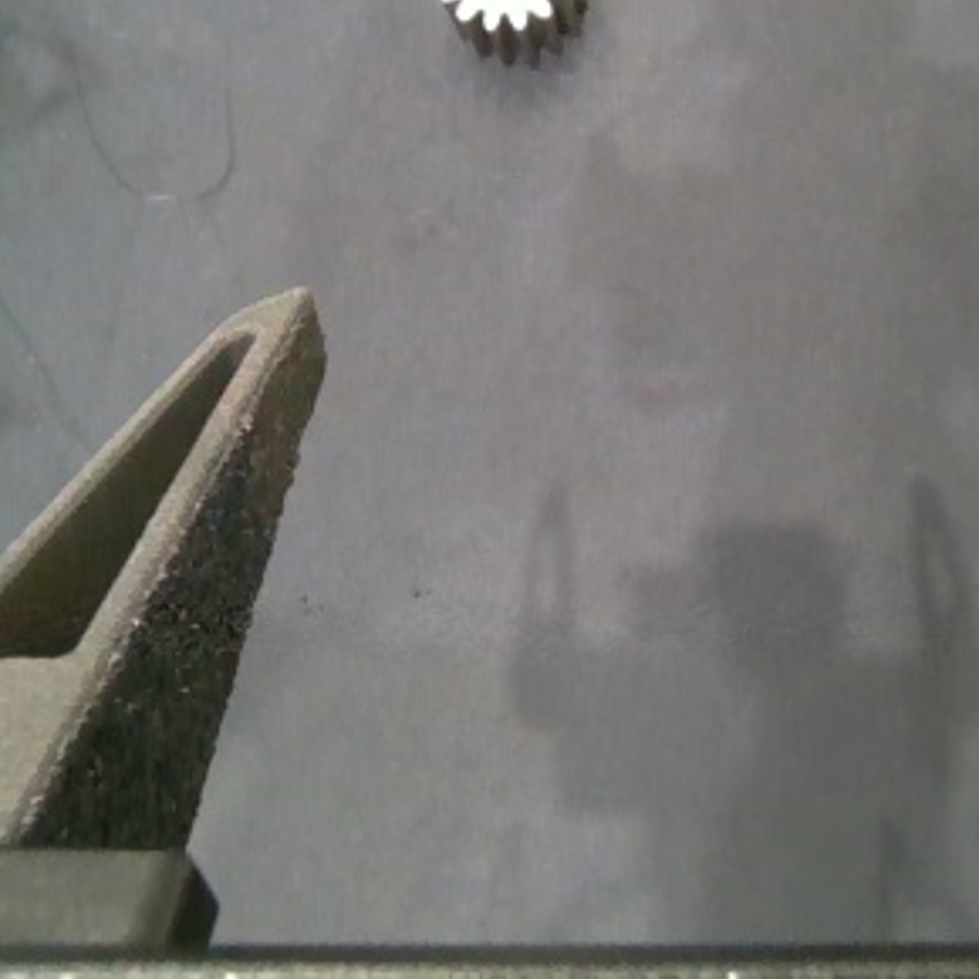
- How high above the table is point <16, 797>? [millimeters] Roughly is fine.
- 247 millimeters.
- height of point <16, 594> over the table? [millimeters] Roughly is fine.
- 233 millimeters.
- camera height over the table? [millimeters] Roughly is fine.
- 316 millimeters.
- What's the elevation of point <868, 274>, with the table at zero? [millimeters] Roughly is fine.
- 0 millimeters.
